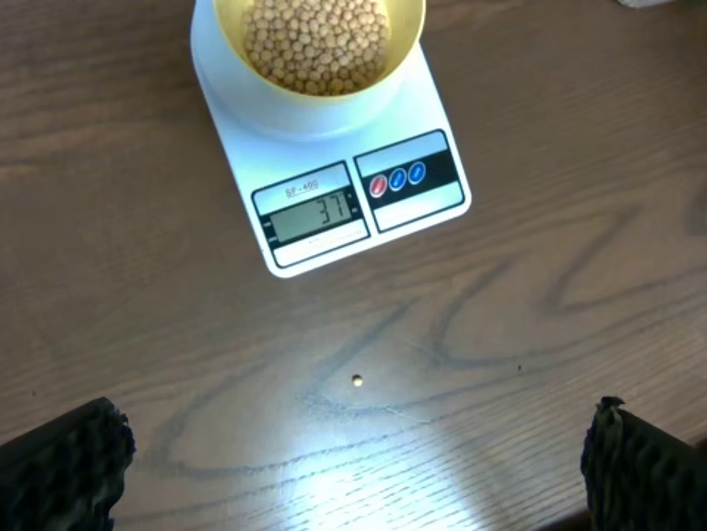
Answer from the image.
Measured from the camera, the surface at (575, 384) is 0.361 m away.
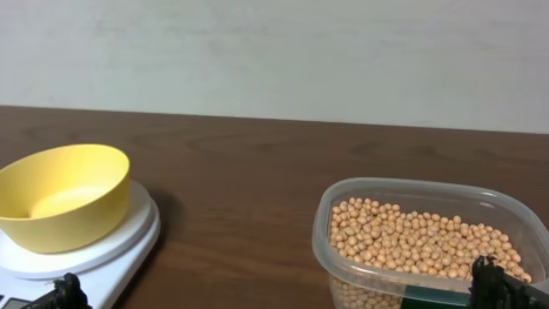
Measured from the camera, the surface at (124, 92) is 0.662 m away.
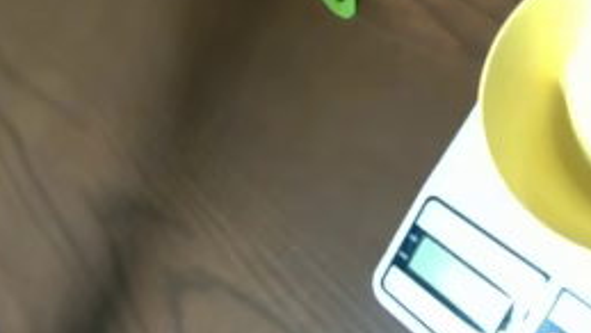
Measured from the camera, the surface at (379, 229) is 0.414 m away.
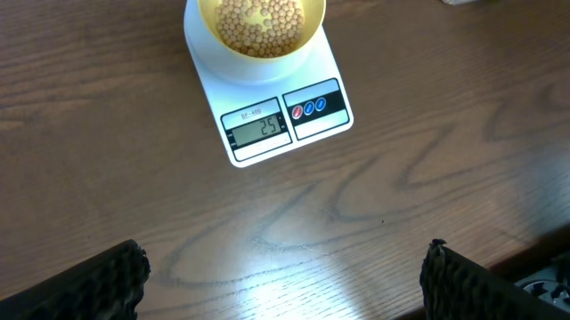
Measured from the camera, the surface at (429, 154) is 0.370 m away.
